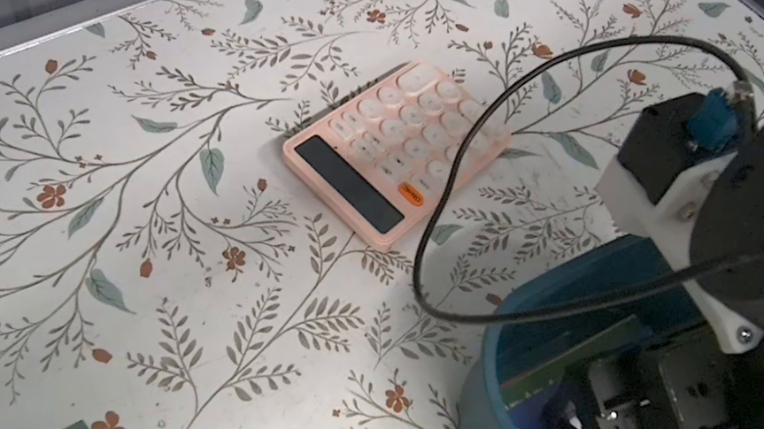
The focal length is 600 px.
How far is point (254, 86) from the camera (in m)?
0.388
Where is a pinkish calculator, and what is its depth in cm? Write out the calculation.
Location: (374, 154)
Edges: (350, 99), (443, 191)
Size in pixels = sqrt((443 - 350)^2 + (191 - 99)^2) = 131 px
Real size: about 8.4 cm
Depth = focal length * real size / size in pixels = 600 * 8.4 / 131 = 38.5 cm
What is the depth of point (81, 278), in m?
0.310
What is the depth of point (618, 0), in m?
0.488
